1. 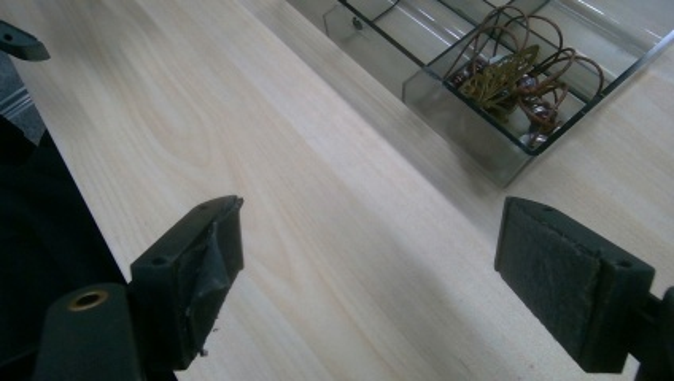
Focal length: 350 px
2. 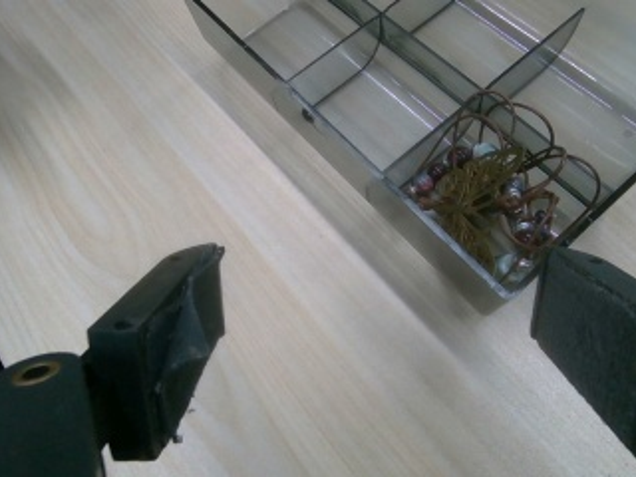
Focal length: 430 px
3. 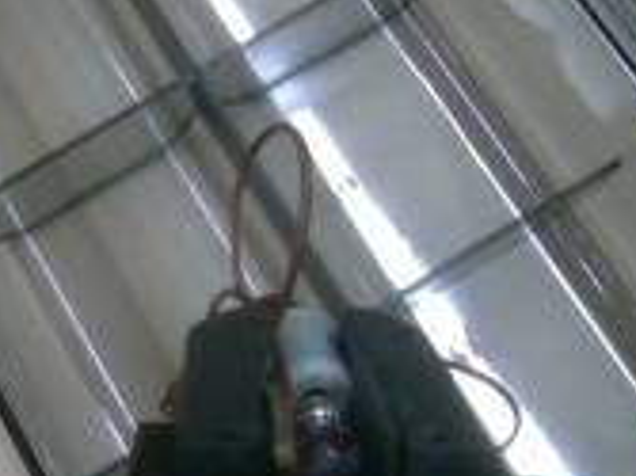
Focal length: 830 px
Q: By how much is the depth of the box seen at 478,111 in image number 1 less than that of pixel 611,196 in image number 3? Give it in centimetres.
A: 6.9
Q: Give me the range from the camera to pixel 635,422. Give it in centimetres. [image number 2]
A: 6.7
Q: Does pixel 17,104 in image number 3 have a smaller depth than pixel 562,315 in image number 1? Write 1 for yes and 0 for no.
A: 0
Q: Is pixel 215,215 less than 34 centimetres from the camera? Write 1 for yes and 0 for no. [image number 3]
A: 1
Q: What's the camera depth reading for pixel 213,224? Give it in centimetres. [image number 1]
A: 8.1
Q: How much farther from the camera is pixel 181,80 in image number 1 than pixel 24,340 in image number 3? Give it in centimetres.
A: 2.9
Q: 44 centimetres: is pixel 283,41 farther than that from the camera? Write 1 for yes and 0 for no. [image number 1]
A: 0
